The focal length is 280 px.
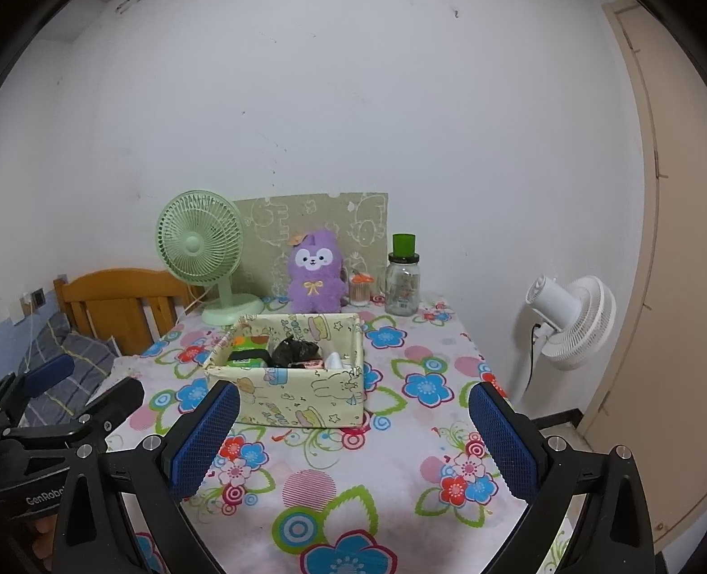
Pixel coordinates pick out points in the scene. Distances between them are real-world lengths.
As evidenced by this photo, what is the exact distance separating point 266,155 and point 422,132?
1.375 ft

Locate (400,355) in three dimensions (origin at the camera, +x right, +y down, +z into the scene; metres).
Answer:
(0.086, 0.125, 0.493)

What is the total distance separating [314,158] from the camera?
0.674 metres

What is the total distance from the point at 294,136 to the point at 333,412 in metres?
0.664

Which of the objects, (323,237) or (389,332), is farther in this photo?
(323,237)

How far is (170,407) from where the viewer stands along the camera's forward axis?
34.1 centimetres

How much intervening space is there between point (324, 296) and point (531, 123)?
2.629 feet

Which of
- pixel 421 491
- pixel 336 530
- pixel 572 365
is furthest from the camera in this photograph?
pixel 572 365

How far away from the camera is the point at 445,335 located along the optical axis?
0.558 m

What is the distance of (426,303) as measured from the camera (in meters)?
0.713

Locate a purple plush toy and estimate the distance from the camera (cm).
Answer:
(314, 274), 65.0 cm

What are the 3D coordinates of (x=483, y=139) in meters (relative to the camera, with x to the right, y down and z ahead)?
(0.361, -0.420, 0.637)

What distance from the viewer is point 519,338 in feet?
2.719

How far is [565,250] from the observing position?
0.725m

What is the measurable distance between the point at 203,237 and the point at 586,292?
0.974 metres

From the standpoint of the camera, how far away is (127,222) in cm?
71.1

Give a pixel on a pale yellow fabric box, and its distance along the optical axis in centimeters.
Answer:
[305,401], 30.6 centimeters

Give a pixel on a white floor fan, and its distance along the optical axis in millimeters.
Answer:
[571, 314], 583 millimeters

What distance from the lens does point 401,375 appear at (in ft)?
1.430

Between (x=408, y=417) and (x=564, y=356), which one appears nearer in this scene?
(x=408, y=417)
